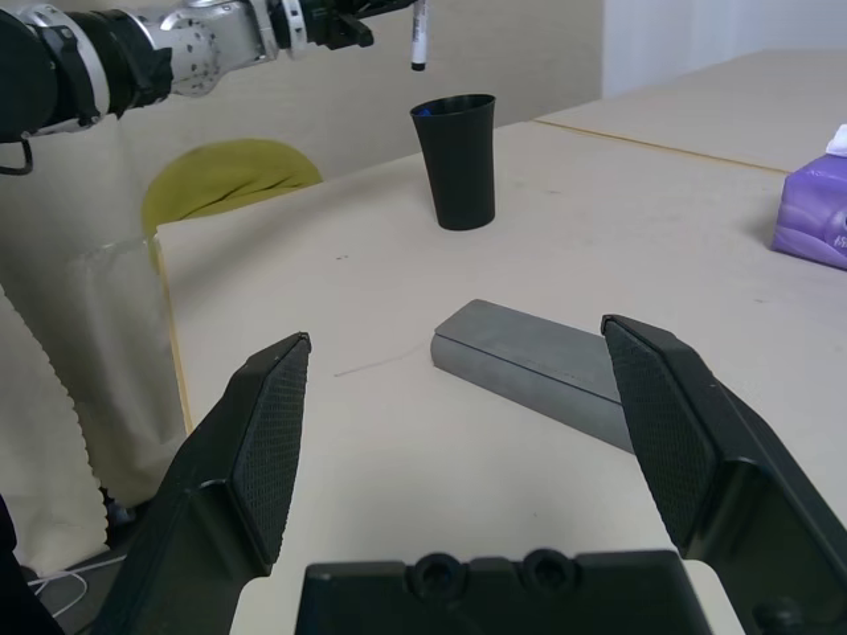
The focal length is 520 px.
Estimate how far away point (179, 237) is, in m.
0.66
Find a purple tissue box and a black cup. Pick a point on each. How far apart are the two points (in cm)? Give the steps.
Purple tissue box: at (813, 211), depth ≈ 36.7 cm
Black cup: at (454, 126), depth ≈ 46.9 cm
Offset across the image ≈ 26.8 cm
Depth offset = 46.9 − 36.7 = 10.2 cm
Distance = √(offset across the image² + depth offset²) = √(26.8² + 10.2²) = 28.7 cm
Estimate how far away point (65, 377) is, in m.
1.06
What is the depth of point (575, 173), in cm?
61.6
